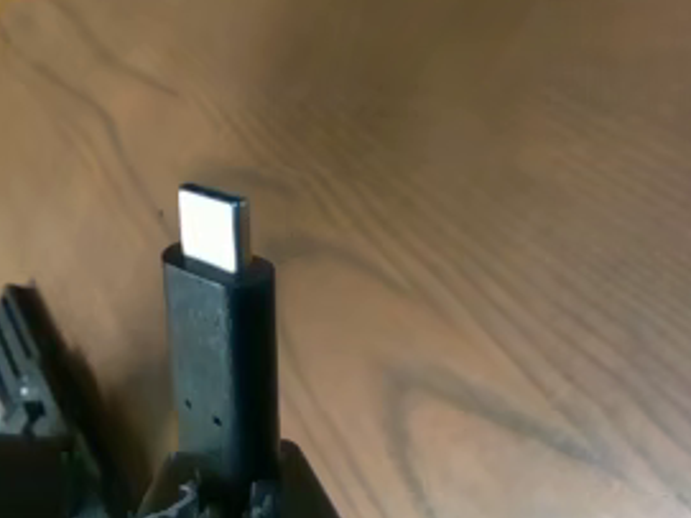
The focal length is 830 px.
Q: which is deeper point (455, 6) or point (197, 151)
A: point (197, 151)
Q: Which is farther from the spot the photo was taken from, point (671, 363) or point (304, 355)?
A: point (304, 355)
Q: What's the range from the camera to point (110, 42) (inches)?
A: 25.0
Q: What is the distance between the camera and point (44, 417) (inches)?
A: 20.5
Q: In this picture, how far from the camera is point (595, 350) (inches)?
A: 12.3
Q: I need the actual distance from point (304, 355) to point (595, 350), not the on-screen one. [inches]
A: 5.8
